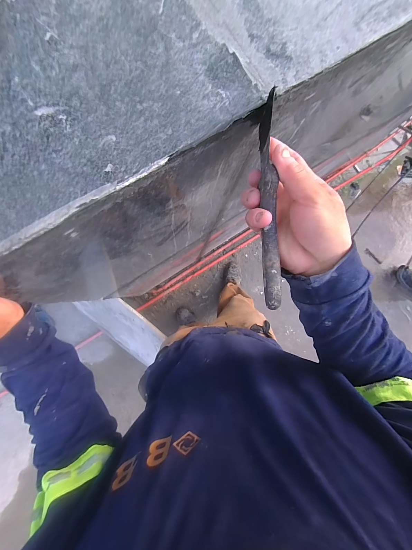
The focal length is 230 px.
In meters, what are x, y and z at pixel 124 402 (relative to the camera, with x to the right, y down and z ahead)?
(-0.440, 0.684, 1.250)

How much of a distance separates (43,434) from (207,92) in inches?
17.39

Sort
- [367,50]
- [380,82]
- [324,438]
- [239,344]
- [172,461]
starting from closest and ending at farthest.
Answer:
[324,438] < [172,461] < [367,50] < [239,344] < [380,82]

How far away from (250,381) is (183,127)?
292mm

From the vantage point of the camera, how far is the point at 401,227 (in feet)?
4.807

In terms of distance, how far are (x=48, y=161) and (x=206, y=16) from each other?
0.675 feet

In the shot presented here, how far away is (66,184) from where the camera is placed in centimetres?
20.4

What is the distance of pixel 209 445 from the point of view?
0.225m

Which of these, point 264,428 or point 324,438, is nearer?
point 324,438

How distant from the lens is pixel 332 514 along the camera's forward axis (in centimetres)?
14.4

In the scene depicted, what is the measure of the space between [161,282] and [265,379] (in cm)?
104.5

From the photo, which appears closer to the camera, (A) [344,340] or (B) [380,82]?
(A) [344,340]

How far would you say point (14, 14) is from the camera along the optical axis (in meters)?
0.207

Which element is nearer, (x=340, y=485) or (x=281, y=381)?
(x=340, y=485)

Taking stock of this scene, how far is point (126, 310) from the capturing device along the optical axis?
2.768ft

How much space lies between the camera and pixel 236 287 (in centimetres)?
116.8

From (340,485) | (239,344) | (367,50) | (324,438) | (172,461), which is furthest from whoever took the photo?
(239,344)

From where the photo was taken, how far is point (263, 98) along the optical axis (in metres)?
0.225

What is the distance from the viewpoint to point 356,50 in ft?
0.785

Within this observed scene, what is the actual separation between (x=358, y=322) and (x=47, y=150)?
0.338 meters

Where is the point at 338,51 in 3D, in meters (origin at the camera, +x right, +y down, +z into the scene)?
(0.134, -0.227, 0.236)

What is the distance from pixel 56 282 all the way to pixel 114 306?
0.586m

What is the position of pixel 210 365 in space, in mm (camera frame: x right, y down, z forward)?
(7, 142, 366)
